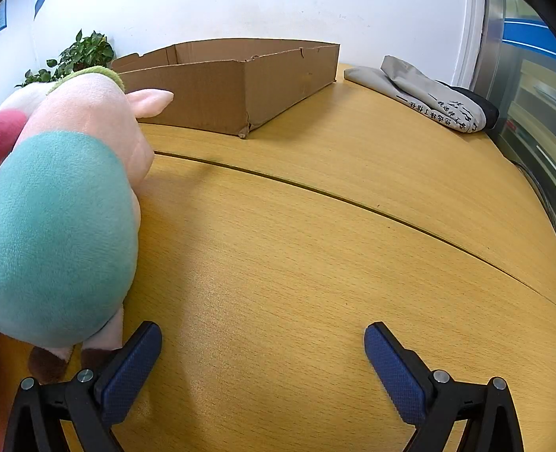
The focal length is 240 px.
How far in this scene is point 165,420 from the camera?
7.6 centimetres

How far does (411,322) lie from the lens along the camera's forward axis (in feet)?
0.377

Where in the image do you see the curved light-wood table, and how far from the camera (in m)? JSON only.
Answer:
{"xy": [306, 257], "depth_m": 0.143}

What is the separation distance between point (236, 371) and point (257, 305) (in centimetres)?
3.7

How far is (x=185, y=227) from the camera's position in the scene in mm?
157

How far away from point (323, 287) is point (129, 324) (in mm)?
112

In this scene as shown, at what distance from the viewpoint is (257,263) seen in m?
0.139

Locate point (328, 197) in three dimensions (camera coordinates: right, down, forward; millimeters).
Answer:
(38, -22, 181)

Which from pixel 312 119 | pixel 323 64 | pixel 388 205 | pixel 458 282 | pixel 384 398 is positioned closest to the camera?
pixel 384 398

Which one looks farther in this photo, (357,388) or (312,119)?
(312,119)

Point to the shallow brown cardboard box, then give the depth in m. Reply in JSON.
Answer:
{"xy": [234, 87], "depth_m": 0.197}

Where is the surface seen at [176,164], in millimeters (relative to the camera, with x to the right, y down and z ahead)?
(-94, -60, 209)

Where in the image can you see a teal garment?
[65, 226]

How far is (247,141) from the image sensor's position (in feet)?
0.770

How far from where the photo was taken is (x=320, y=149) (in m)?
0.229

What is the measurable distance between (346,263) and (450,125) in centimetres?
39.1

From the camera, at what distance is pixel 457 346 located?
10.2 cm

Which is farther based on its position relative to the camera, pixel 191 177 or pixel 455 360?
pixel 191 177

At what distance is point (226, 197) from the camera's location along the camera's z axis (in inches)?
6.97

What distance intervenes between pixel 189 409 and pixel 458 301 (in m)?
0.171
